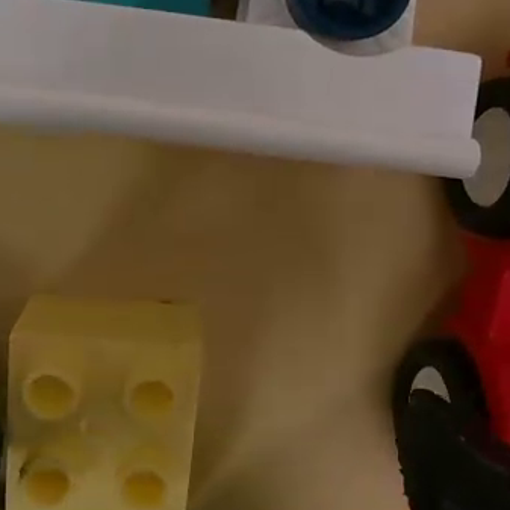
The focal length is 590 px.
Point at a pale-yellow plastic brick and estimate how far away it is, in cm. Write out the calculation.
Location: (105, 373)
Edge pixels: (8, 413), (194, 420)
Span in pixels = √((194 − 8)² + (420 − 413)²) = 186 px
Physical span ≈ 3.1 cm
Depth = focal length × physical span / span in pixels = 590 × 3.1 / 186 = 9.8 cm
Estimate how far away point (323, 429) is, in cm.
12.5
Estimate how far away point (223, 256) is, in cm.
11.7
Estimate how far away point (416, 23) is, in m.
0.110
